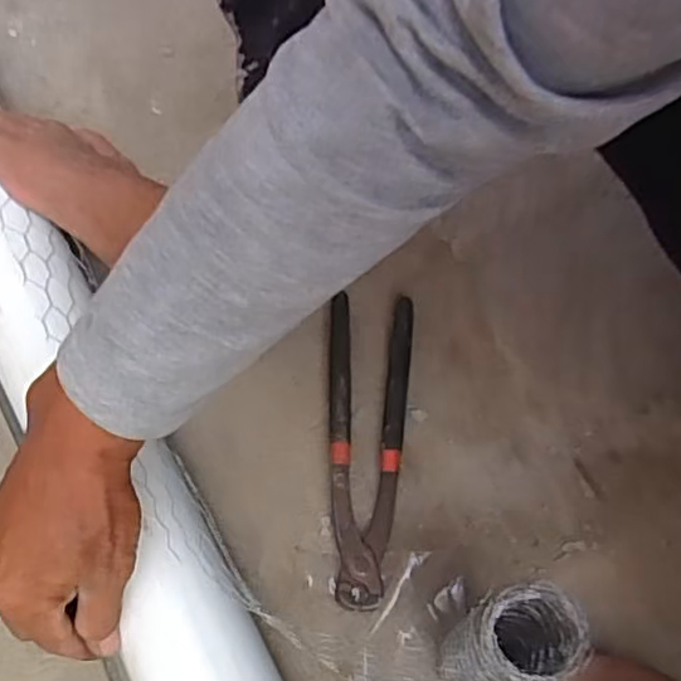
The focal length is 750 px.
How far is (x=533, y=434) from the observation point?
20.92 inches

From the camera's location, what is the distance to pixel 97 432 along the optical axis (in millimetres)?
318

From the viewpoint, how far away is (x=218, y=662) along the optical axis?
0.375m

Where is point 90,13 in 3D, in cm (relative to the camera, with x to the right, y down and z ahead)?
(-20.8, -26.2, 65.4)

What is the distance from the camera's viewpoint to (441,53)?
0.842ft

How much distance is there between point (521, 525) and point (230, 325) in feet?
0.936

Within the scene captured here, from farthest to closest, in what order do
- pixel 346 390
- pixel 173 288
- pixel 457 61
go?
pixel 346 390, pixel 173 288, pixel 457 61

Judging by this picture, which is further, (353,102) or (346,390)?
(346,390)

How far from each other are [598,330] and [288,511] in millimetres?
258

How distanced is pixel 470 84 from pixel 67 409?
7.93 inches

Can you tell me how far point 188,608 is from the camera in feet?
1.257

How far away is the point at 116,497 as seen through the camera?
33.1cm

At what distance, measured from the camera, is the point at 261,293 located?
302 millimetres

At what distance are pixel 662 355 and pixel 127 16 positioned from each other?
49.8 centimetres

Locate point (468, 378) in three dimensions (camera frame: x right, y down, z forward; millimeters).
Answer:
(90, 31, 550)

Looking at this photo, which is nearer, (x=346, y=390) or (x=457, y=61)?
(x=457, y=61)

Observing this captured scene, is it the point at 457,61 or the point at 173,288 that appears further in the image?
the point at 173,288

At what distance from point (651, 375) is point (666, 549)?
0.395 ft

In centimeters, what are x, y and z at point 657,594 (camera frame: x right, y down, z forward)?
(20.6, 16.8, 48.8)

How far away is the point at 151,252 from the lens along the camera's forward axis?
0.303 meters

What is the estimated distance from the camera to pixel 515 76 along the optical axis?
244 millimetres

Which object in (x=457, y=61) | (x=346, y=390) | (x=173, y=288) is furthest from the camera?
(x=346, y=390)

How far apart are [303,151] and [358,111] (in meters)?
0.022
